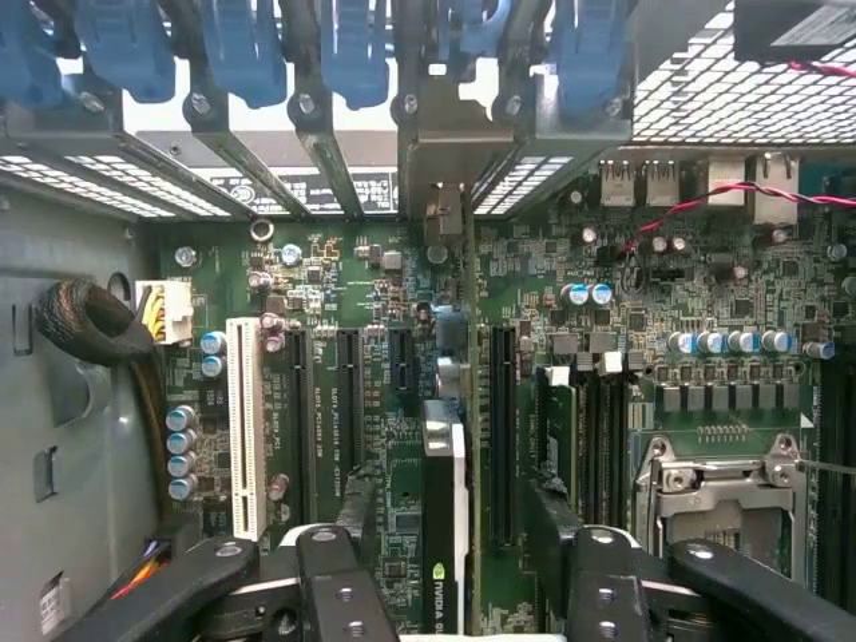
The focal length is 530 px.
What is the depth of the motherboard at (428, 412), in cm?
22.2
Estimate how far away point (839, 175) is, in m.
0.216
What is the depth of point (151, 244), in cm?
20.7
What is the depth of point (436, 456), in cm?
14.6
